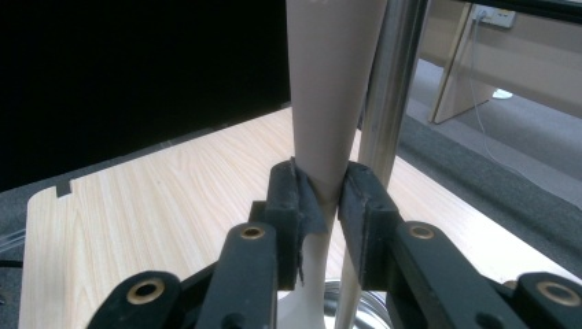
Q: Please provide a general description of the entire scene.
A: Black gripper jaws are closed around a pale, tapered object above a table with a light wood-grain surface. A shiny metal rod stands beside the object, and part of a round, shiny metal item is visible beneath it. A large black area fills the upper left, and grey carpet is visible in the background.
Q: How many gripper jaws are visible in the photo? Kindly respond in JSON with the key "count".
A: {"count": 2}
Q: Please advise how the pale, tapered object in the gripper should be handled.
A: Grip it firmly and keep it steady.
Q: Please tell me the depth of the beige handle at (330, 103) as seen from the camera. (Unit: cm) No need to be exact.
A: 7
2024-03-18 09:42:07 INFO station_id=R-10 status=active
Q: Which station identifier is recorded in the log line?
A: The recorded station identifier is R-10.
